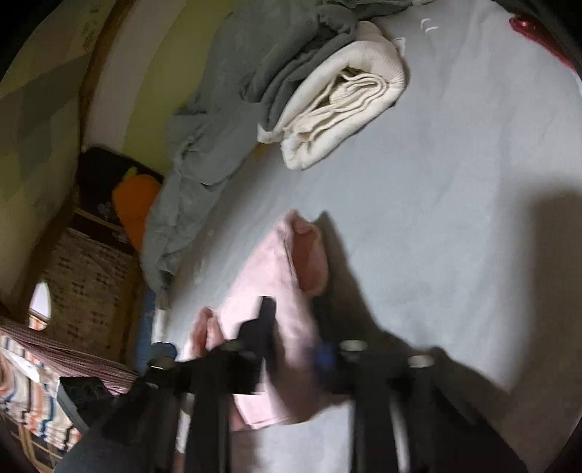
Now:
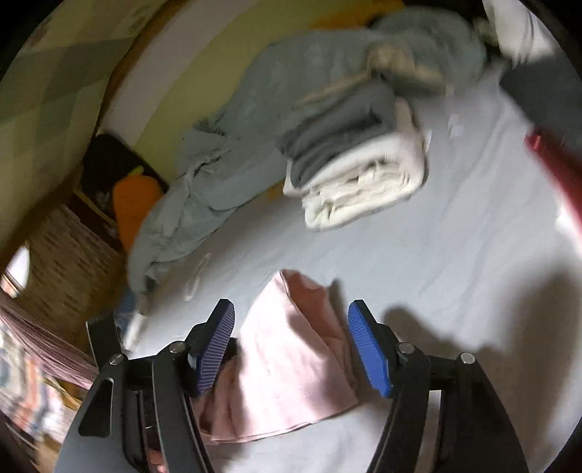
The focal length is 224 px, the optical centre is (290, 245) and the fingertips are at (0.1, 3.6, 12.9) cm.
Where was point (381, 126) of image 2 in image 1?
[336, 34]
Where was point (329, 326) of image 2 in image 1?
[317, 274]
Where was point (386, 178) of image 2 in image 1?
[361, 89]
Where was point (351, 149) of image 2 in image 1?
[313, 70]
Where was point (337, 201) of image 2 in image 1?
[312, 129]
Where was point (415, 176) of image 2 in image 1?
[394, 78]
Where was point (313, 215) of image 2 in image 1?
[292, 153]
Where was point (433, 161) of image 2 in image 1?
[412, 60]
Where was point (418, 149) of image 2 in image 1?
[390, 52]
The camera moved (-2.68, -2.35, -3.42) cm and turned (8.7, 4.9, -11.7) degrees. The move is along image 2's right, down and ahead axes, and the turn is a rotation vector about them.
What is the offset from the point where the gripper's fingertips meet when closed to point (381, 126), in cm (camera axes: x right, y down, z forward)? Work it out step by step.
In image 1: (336, 34)
Lens distortion: too large to triangulate
Depth by eye ≈ 17.0 cm
Right of the camera ≈ 8.2 cm
Down from the camera ≈ -10.8 cm
From the fingertips = (right, down, depth) - fingertips = (8.2, -10.8, 17.0) - (0.1, 3.6, 12.9) = (8.1, -14.4, 4.1) cm
Would closing now pinch that exact spot? no
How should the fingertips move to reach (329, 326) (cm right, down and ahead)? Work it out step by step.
In image 1: (317, 274)
Lens distortion: small
Without the rotation = (317, 274) rotated by (-8.7, -4.9, 11.7) degrees = (288, 312)
Parallax in x = 288 - 329 = -41 px
Pixels from centre = 288 - 290 = -2 px
Depth = (focal length × move right - pixels from centre × move ahead) / parallax = (224 × (-2.68) - (-2) × (-3.42)) / (-41) = (-600.32 - 6.84) / (-41) = -607.16 / (-41) = 14.8 cm
Right of the camera ≈ 2.7 cm
Down from the camera ≈ 5.7 cm
From the fingertips = (right, down, depth) - fingertips = (2.7, 5.7, 14.8) - (0.1, 3.6, 12.9) = (2.6, 2.1, 1.9) cm
Would closing now pinch that exact spot? no
